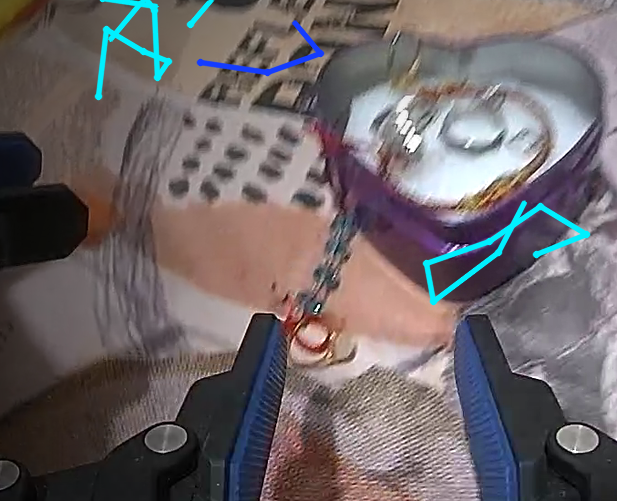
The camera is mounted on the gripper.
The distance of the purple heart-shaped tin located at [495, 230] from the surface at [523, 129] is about 48 millimeters.
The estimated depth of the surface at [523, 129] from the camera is 172 millimeters.
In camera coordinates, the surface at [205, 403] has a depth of 94 millimeters.
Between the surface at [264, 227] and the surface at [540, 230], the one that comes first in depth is the surface at [540, 230].
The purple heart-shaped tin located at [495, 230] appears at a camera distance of 145 millimeters.
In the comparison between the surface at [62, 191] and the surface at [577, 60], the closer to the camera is the surface at [62, 191].
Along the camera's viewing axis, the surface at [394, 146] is 178 millimeters out.
